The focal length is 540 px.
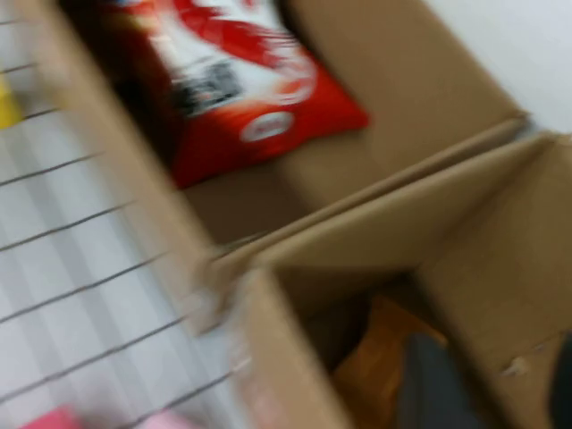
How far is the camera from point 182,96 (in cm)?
35.8

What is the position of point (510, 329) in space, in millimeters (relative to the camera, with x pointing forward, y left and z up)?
(356, -147, -67)

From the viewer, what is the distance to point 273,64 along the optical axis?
1.262ft

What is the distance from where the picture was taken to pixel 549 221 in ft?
1.00

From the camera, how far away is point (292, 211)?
0.41 meters

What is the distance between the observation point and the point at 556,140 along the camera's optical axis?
28.4 centimetres

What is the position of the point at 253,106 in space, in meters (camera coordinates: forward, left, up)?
(0.376, 0.021, 0.083)

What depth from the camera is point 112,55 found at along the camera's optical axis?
16.86 inches

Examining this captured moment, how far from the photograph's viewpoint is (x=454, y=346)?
392mm

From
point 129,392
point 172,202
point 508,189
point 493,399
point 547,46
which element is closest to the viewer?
point 172,202

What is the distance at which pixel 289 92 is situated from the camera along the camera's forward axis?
0.39 meters

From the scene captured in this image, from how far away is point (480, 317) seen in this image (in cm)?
37.6

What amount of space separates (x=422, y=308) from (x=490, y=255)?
7.2 centimetres

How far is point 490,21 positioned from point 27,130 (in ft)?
1.27

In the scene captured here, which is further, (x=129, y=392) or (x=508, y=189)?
(x=129, y=392)

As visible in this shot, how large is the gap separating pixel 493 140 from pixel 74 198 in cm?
28.7

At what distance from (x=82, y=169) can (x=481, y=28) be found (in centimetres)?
34.8

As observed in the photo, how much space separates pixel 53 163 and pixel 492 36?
0.37 meters

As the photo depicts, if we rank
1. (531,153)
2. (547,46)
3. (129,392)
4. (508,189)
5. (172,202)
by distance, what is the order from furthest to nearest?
(547,46)
(129,392)
(508,189)
(531,153)
(172,202)

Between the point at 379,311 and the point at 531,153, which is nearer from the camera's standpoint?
the point at 531,153

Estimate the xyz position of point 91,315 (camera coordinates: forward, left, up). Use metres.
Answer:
(0.365, 0.129, -0.059)

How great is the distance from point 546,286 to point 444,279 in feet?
0.26
